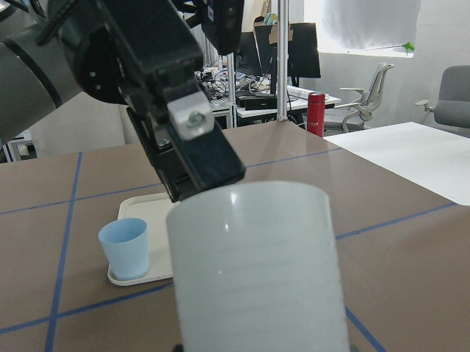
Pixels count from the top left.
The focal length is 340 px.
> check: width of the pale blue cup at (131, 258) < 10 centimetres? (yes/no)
yes
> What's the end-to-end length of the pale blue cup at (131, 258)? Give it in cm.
My estimate is 10.1 centimetres.
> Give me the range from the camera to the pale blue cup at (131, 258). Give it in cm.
About 54.2 centimetres from the camera.
